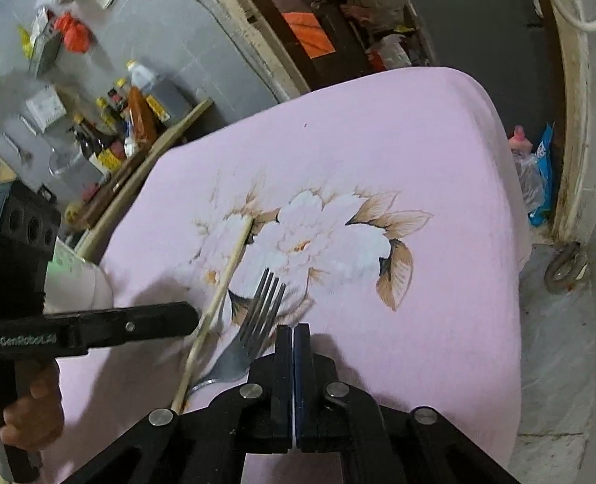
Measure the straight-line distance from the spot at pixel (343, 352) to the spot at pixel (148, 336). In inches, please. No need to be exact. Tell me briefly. About 4 inches apart.
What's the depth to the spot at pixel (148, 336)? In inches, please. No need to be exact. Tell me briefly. Maybe 5 inches.
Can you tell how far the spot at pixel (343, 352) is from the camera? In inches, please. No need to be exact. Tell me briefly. Depth: 4 inches.
